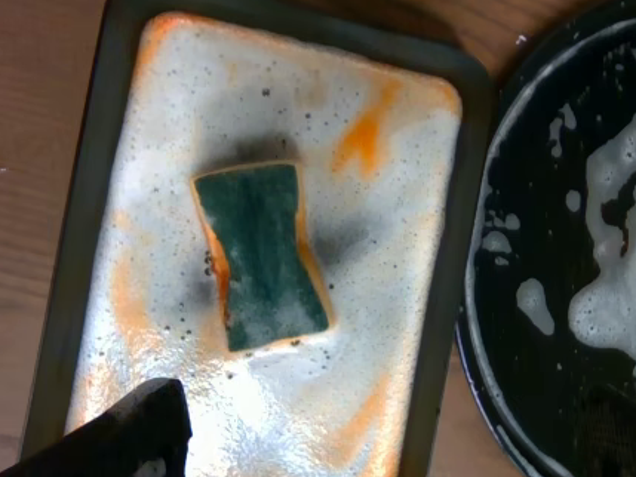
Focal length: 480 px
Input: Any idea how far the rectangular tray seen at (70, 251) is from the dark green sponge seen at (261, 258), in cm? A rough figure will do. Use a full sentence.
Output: The actual distance between the rectangular tray seen at (70, 251) and the dark green sponge seen at (261, 258) is close to 10 cm.
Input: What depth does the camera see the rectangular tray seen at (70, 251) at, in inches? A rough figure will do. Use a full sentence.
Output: From the lens, the rectangular tray seen at (70, 251) is about 10 in away.
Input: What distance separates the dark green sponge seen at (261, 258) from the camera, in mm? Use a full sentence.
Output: From where the picture was taken, the dark green sponge seen at (261, 258) is about 241 mm away.
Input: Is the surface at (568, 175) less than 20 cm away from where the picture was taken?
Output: No.
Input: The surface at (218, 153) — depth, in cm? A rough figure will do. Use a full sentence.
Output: The distance from the camera to the surface at (218, 153) is 26 cm.
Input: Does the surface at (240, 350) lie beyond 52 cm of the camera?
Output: No.
